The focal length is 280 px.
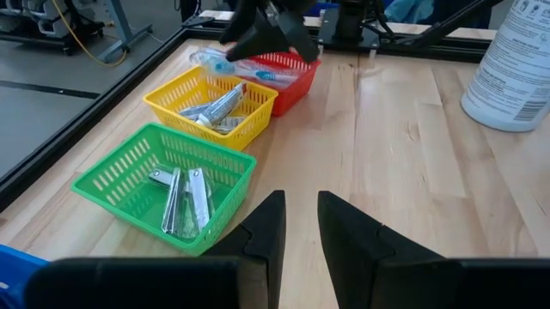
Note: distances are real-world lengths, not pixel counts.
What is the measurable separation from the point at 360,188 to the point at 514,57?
0.845 feet

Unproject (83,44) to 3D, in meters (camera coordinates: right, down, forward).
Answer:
(-1.803, -1.052, 2.563)

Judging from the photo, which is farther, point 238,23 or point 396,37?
point 396,37

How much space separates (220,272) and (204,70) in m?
0.422

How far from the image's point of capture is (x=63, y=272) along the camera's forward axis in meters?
0.035

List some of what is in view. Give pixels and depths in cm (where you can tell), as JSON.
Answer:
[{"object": "pack", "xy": [210, 59], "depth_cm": 37.7}, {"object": "red basket", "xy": [296, 66]}]

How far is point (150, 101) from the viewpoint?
0.366m

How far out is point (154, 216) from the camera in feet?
0.998

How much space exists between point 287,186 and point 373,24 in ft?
1.558

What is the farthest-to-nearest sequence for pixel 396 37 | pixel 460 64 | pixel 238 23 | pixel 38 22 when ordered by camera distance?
pixel 38 22 > pixel 396 37 > pixel 460 64 > pixel 238 23

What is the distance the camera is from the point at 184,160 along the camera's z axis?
341 mm

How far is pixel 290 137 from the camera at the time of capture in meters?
0.398

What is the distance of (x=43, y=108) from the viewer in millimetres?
1906

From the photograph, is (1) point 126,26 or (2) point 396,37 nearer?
(2) point 396,37

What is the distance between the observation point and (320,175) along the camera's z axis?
0.348 m

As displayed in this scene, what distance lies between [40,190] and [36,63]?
2800 millimetres

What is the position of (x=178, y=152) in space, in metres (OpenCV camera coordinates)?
(-0.121, -0.006, 0.339)

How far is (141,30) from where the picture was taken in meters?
2.756
